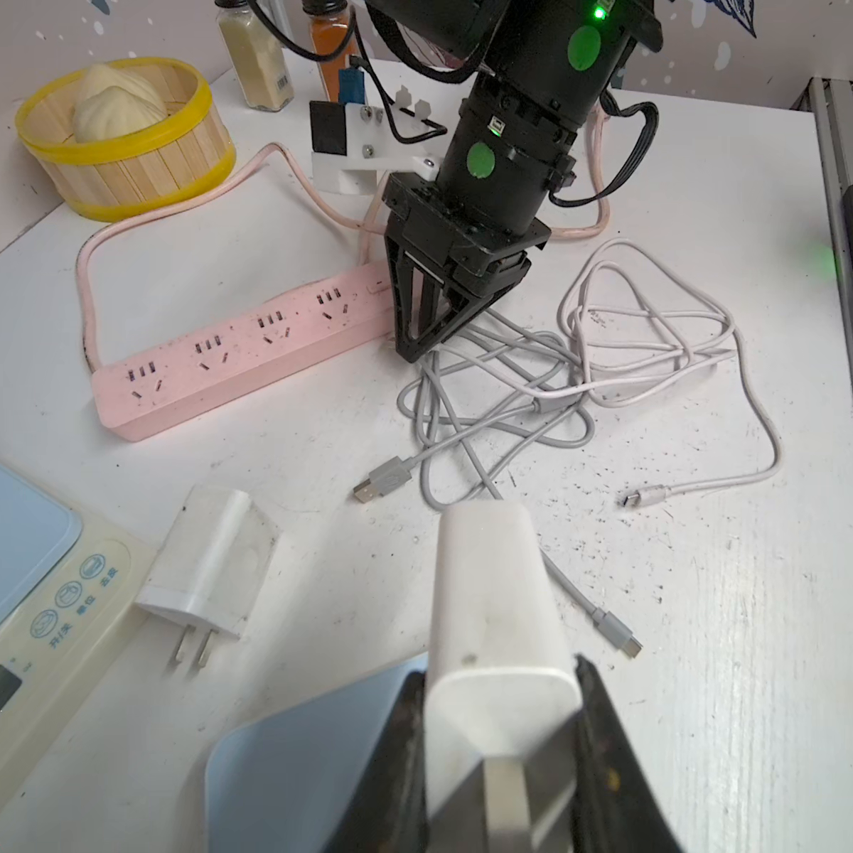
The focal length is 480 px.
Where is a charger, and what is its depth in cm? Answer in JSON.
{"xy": [208, 570], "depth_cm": 21.9}
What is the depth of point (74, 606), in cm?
24.4
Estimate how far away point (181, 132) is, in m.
0.426
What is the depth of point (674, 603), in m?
0.256
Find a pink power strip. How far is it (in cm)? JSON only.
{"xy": [185, 377], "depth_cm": 31.0}
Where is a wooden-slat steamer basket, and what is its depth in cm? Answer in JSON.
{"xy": [146, 170], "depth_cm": 42.2}
